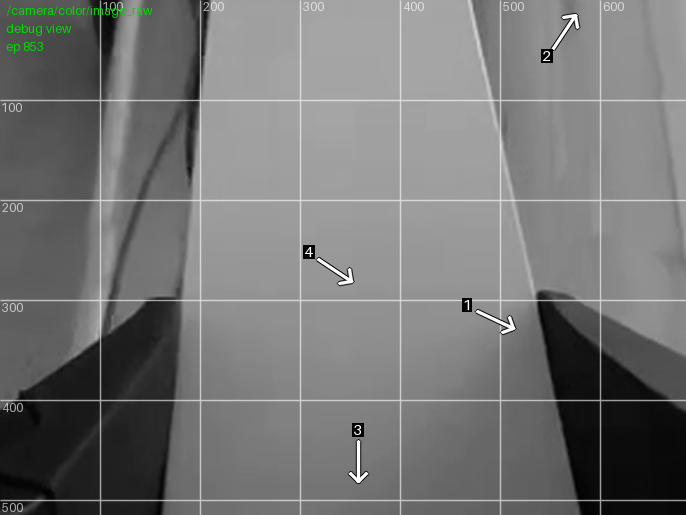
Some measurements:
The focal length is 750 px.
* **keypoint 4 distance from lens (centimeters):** 10.2
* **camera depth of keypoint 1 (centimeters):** 9.9
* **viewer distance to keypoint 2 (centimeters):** 28.9
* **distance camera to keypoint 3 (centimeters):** 8.9
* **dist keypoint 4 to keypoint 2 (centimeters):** 22.8
